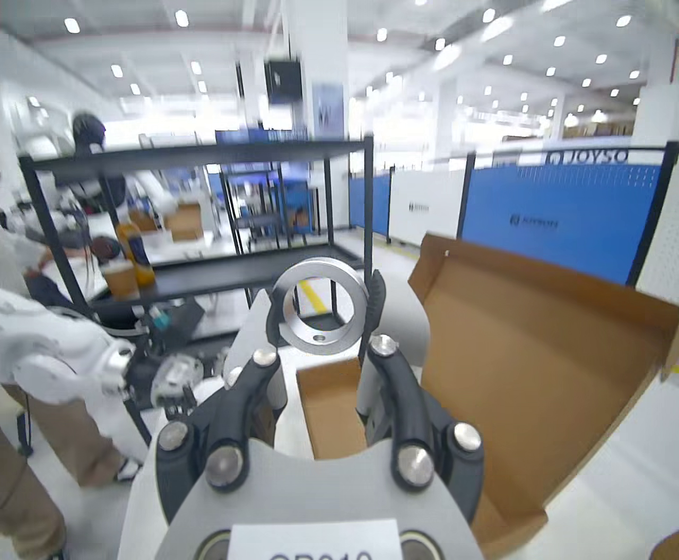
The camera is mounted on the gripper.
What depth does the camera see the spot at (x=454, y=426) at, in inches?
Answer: That's 2.7 inches.
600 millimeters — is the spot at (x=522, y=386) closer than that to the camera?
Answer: yes
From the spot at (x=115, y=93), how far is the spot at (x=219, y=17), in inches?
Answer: They're about 96.5 inches apart.
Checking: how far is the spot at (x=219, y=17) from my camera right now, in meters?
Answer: Maybe 3.360 meters.
